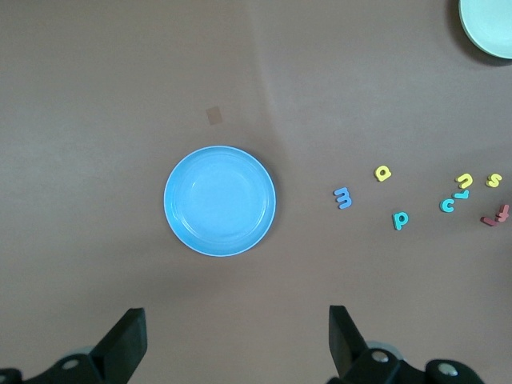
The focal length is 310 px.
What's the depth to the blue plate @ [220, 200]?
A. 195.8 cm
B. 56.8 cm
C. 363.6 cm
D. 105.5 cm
B.
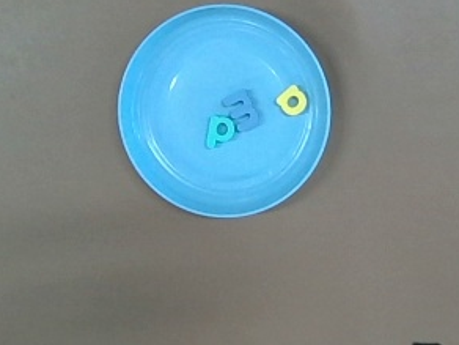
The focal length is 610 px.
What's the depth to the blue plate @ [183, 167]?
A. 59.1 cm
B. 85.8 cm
A.
